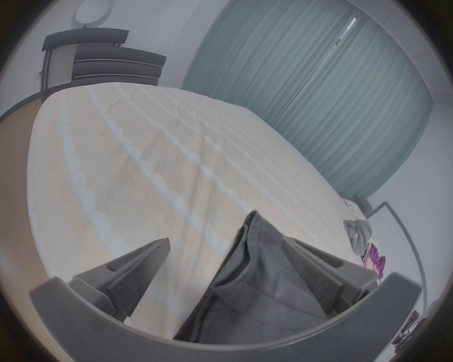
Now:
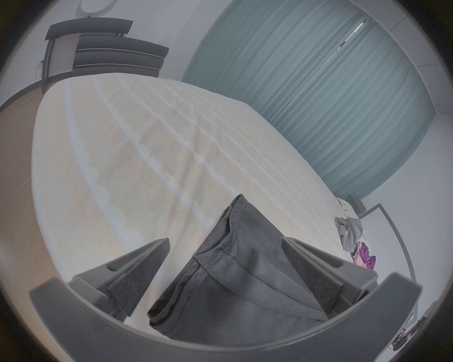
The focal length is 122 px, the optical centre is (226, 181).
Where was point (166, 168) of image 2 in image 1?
[172, 186]
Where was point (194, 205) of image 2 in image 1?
[206, 227]
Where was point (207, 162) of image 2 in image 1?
[216, 176]
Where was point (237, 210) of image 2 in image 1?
[254, 230]
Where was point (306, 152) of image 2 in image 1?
[309, 154]
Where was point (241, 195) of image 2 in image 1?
[255, 212]
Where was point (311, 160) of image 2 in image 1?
[315, 162]
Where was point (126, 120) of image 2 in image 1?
[125, 132]
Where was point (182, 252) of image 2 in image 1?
[197, 283]
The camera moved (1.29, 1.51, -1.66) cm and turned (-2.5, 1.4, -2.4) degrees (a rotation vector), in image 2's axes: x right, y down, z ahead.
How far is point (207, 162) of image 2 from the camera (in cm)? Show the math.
Same point in image 1: (216, 176)
Lens distortion: small
With the camera's turn undone = (216, 176) rotated by (2.5, -1.4, 2.4) degrees = (213, 170)
Parallax in y = 170 − 162 = 8 px, too small to triangulate
Estimated depth ≈ 21.4 cm
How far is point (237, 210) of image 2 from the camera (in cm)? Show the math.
Same point in image 1: (254, 230)
Lens distortion: small
With the camera's turn undone = (254, 230) rotated by (2.5, -1.4, 2.4) degrees = (249, 225)
Parallax in y = 225 − 210 = 15 px
Pixels from centre = 225 − 181 = 44 px
Depth = (focal length × move down − pixels from centre × move ahead) ÷ parallax = (122 × 1.51 − 44 × (-1.66)) ÷ 15 = (184.22 − (-73.04)) ÷ 15 = 257.26 ÷ 15 = 17.2 cm
